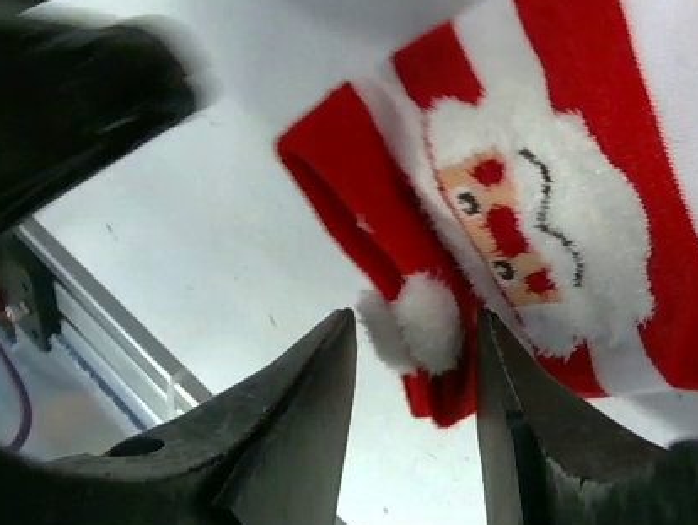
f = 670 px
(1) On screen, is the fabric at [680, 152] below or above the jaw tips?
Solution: above
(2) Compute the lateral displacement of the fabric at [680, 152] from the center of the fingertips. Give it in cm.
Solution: right: 4.5 centimeters
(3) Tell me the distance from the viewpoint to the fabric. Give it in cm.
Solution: 10.7 centimeters
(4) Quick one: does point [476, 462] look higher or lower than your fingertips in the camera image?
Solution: lower
